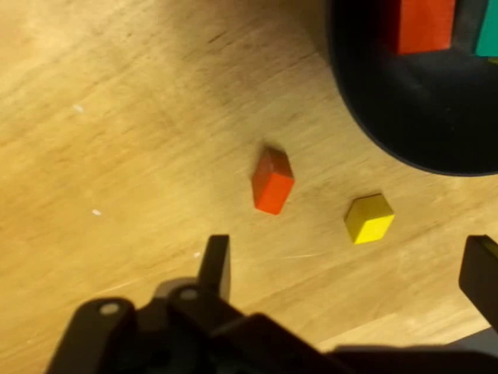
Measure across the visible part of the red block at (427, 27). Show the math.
Actual size ≈ 3.1 cm
Edge pixels: (386, 27), (452, 27)
Apparent size = 452 - 386 = 66 px
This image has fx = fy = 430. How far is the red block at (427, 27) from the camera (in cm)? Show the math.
Depth = focal length · actual size / apparent size = 430 · 3.1 / 66 = 20.2 cm
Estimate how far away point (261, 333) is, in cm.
9.1
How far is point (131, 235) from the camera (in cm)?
30.8
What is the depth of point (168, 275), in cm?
33.2
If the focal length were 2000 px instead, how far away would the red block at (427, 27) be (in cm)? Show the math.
Depth = focal length · actual size / apparent size = 2000 · 3.1 / 66 = 93.9 cm
